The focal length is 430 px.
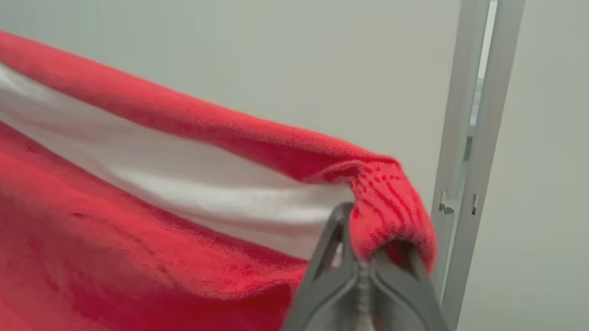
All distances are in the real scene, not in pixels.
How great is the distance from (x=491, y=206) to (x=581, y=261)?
126mm

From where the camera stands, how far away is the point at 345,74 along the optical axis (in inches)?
22.66

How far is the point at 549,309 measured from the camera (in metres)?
0.527

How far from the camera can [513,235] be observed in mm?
522

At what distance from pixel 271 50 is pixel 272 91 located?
5.8 centimetres

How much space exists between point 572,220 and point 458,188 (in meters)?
0.140

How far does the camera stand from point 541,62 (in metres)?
0.453

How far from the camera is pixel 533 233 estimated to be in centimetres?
50.9

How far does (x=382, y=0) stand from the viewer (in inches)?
20.72

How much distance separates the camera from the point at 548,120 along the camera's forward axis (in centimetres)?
46.6

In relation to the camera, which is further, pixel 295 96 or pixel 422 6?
pixel 295 96

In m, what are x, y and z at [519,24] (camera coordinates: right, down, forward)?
(0.248, -0.157, 0.455)

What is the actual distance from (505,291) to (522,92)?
26.8 centimetres

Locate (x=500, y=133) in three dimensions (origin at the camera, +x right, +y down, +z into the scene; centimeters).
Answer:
(24.8, -3.8, 49.9)

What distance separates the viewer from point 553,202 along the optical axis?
48.8 cm

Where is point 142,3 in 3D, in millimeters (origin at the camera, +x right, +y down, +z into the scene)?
(-225, -243, 688)

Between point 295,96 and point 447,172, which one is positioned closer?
point 447,172

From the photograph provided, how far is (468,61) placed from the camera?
49.6 centimetres

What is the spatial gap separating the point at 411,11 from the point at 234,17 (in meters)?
0.251

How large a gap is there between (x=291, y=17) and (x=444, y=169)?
286 mm
